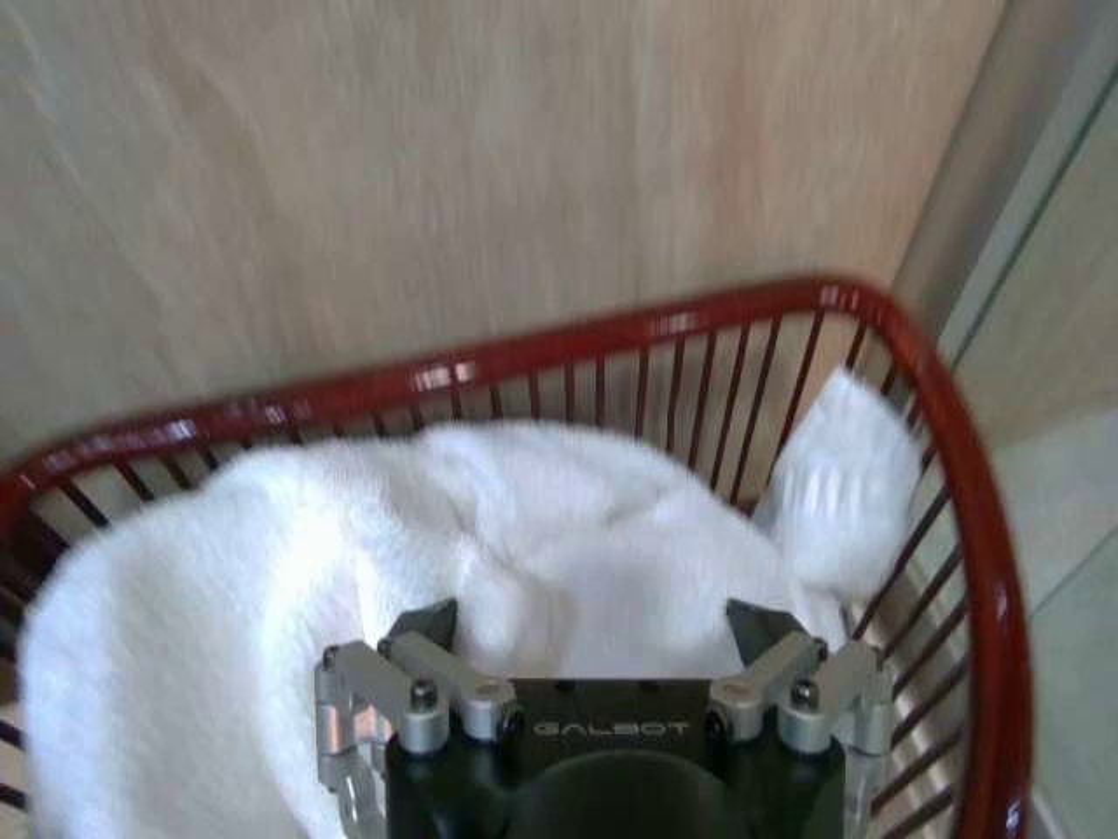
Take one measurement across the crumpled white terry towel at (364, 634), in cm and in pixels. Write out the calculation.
Actual size ≈ 34.5 cm
Endpoints: (19, 683), (893, 561)
Size in pixels = √((893 − 19)² + (683 − 561)²) = 882 px
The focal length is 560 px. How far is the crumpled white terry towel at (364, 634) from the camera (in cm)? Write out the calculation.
Depth = focal length × actual size / size in pixels = 560 × 34.5 / 882 = 21.9 cm
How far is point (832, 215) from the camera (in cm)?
29.2
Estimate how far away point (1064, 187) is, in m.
0.27
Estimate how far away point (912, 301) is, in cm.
33.8
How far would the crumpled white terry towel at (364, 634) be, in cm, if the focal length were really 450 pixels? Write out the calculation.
Depth = focal length × actual size / size in pixels = 450 × 34.5 / 882 = 17.6 cm
